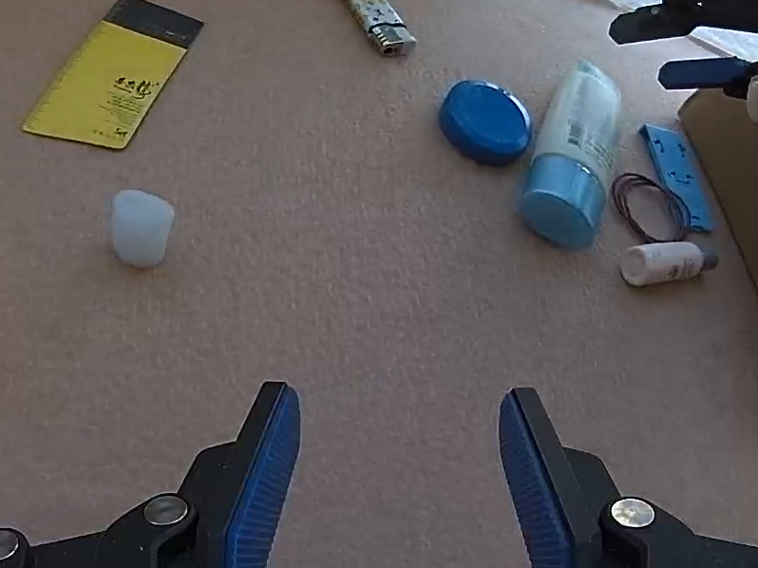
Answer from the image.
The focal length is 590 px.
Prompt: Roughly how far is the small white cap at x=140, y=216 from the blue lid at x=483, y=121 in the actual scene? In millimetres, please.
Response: 175 mm

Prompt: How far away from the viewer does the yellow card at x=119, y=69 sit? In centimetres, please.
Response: 24.1 cm

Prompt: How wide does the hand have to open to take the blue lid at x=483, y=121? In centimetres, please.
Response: 4.8 cm

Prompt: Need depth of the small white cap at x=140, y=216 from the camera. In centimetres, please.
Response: 18.5 cm

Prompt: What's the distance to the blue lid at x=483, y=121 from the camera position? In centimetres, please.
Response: 28.9 cm

